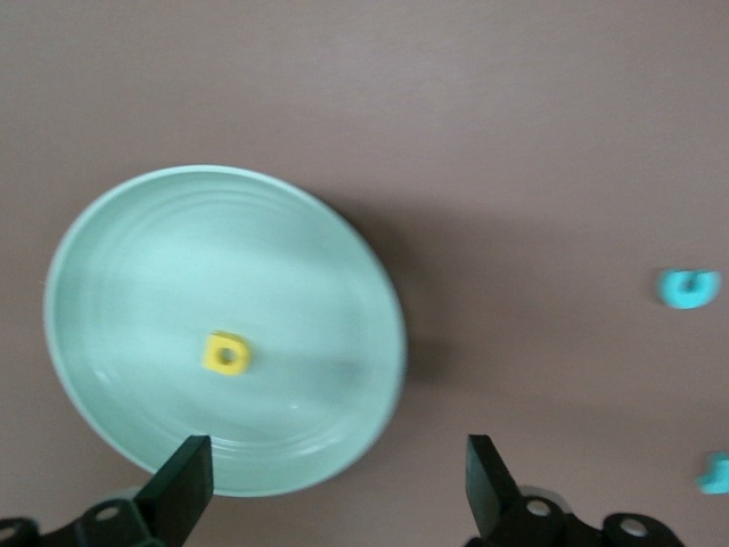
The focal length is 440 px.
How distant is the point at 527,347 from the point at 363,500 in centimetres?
15.2

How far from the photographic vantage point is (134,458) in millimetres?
265

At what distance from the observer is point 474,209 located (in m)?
0.238

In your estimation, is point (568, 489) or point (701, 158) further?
point (568, 489)

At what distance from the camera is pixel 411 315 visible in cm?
25.7

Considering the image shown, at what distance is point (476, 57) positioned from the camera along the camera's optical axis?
0.216 m

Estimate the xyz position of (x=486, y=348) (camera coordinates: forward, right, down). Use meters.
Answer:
(0.261, 0.070, 0.041)

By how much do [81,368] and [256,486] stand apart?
0.125 m

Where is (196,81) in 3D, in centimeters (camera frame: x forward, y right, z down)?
(22.6, -8.9, -10.2)

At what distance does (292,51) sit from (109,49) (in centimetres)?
9.4

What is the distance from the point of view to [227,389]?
10.72 inches

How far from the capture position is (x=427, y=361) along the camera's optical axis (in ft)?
0.871

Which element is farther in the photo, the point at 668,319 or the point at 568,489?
the point at 568,489

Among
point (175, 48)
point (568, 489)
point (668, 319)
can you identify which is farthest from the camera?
point (568, 489)

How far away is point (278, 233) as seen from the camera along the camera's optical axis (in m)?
0.242

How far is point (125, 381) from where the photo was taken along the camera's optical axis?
268mm

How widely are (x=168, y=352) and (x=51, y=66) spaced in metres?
0.166

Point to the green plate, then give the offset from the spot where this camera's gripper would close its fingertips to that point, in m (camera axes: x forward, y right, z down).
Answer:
(137, 285), offset (0.091, -0.124, -0.058)
